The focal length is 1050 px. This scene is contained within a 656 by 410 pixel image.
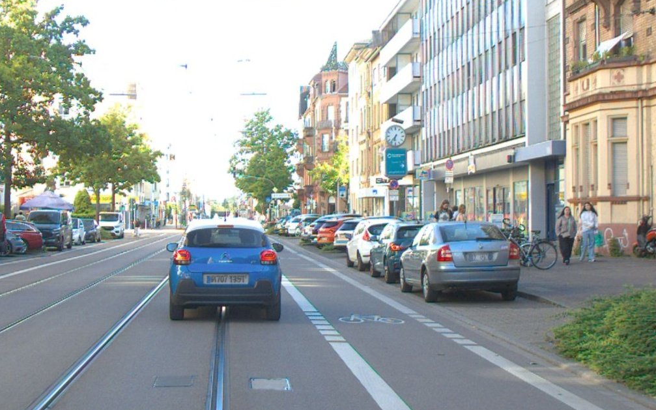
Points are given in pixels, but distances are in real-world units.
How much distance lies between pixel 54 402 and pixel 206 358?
2.70 metres

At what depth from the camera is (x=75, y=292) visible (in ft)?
72.4

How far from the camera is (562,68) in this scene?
40291 millimetres

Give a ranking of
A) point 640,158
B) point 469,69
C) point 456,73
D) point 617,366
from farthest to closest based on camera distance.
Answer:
point 456,73 → point 469,69 → point 640,158 → point 617,366

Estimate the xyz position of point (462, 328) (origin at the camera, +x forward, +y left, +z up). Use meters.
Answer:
(15.62, -1.98, -1.72)

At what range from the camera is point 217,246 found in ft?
49.8

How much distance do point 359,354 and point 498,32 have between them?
39.6 m

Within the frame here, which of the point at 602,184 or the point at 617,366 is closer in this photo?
the point at 617,366

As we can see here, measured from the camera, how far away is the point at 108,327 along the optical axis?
14764 mm

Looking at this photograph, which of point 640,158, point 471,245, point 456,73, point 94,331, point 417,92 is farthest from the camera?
point 417,92

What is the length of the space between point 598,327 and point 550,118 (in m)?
33.3

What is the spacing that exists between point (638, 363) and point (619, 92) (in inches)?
912

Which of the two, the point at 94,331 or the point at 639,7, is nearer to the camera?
the point at 94,331

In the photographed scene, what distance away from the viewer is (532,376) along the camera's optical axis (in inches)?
430

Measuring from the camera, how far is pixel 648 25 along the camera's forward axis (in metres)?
32.1

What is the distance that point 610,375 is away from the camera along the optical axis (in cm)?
1078

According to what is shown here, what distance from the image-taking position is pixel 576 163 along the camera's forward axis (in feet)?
116

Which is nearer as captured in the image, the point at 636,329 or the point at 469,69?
the point at 636,329

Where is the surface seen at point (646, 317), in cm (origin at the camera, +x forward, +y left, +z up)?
(1106, -327, -110)

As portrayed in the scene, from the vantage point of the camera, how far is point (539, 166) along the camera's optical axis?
4475 cm

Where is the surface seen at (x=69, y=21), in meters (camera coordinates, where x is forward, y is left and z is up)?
(48.16, 11.99, 8.12)

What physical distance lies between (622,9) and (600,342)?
25606mm

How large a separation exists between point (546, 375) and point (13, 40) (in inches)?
1608
